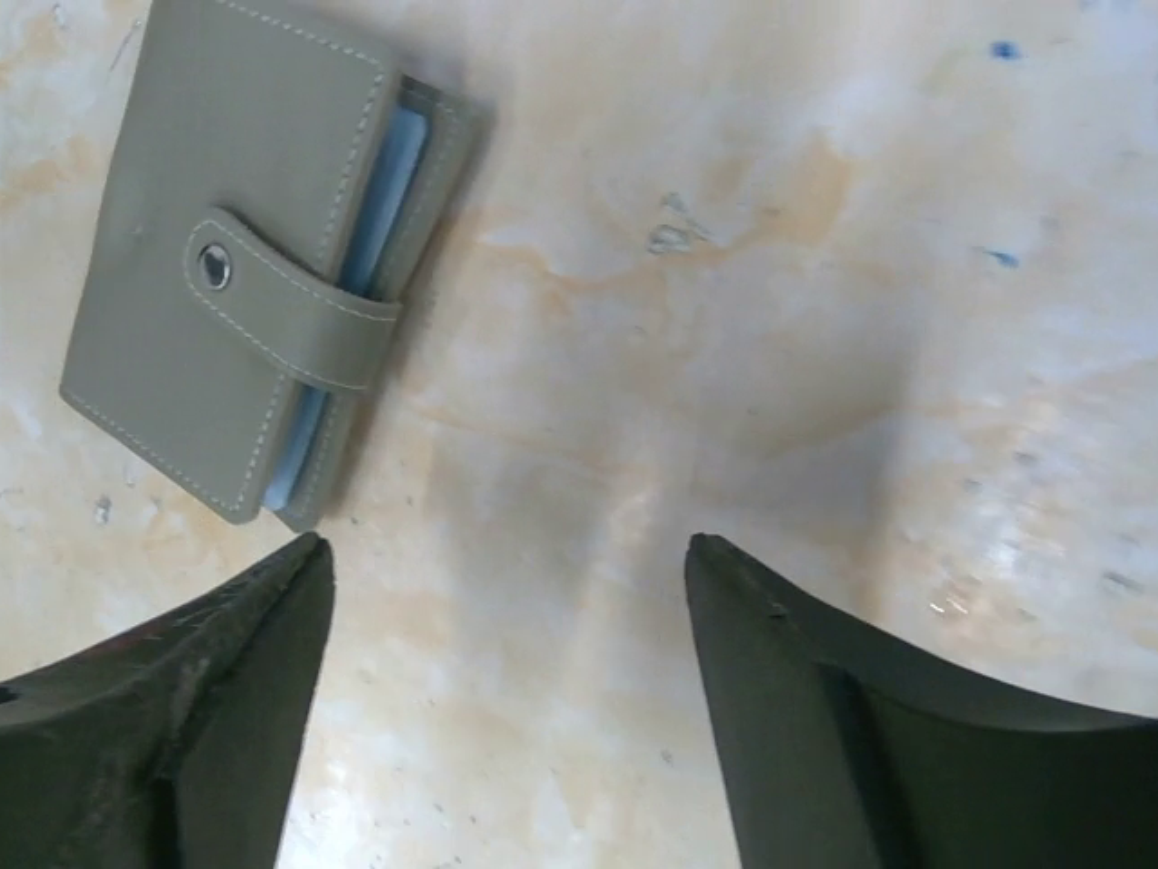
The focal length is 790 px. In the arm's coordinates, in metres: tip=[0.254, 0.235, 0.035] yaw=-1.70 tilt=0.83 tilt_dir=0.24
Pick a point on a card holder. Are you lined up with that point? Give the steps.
Card holder: at (221, 326)
Going straight down, the gripper lands at: (555, 522)
Offset right in the image ≈ -0.065 m
Offset up in the image ≈ 0.041 m
Image right, in the arm's axes = (cos(yaw), sin(yaw)) = (cos(-1.70), sin(-1.70)) = (-0.129, -0.992)
Image up, in the arm's axes = (-sin(yaw), cos(yaw)) = (0.992, -0.129)
Move = offset right × image right + offset up × image up = -0.065 × (-0.129, -0.992) + 0.041 × (0.992, -0.129) = (0.049, 0.059) m
Target = tip + move = (0.254, 0.235) + (0.049, 0.059) = (0.303, 0.294) m
Distance to move = √(0.049² + 0.059²) = 0.077 m
Lined up (within 0.02 m)? 0.077 ≥ 0.02, so no
